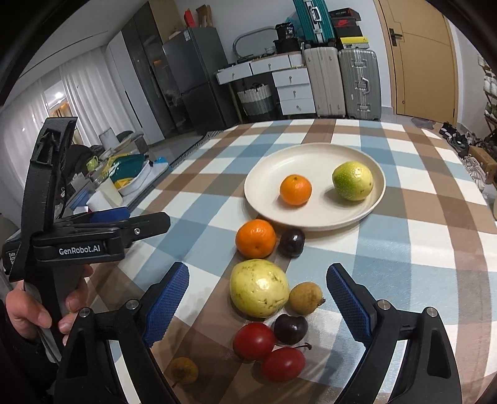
- If the arm must grab whichever item is horizontally nearer the right edge of the image, which does it take, the green citrus located at (352, 180) or the yellow guava located at (259, 287)?
- the green citrus
- False or true: from the camera, it is false that the red plums located at (253, 340) is right of the green citrus located at (352, 180)?
- true
